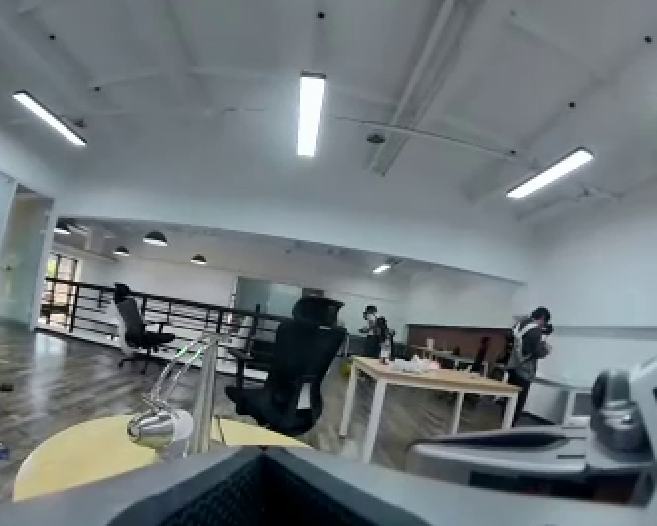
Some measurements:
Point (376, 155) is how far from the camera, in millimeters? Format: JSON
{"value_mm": 4142}
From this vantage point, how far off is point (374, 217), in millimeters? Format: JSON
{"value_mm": 4482}
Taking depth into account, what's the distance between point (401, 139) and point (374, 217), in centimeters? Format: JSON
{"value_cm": 118.7}
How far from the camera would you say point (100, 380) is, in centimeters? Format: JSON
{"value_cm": 232.5}
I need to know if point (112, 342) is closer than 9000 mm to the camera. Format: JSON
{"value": true}
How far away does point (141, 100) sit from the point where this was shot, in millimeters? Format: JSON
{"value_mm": 3501}
